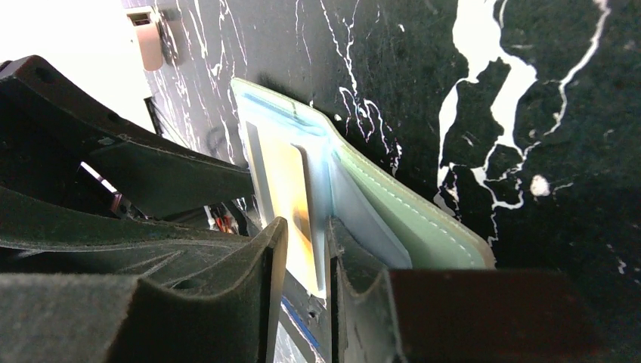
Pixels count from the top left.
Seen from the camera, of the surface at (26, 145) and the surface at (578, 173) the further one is the surface at (26, 145).
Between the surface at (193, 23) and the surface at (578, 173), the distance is 24 cm.
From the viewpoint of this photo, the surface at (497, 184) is 8 cm away.
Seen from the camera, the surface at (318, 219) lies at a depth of 15 cm.
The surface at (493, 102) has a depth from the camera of 7 cm.
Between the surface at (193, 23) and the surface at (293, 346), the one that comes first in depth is the surface at (193, 23).
